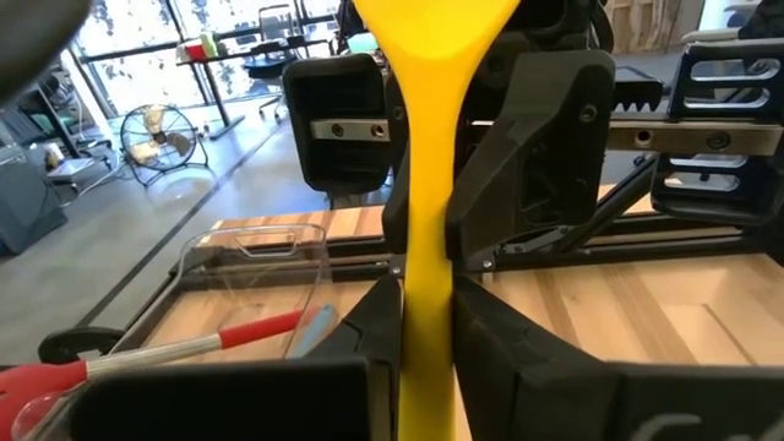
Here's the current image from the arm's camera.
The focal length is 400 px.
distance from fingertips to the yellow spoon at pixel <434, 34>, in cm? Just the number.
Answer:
6.6
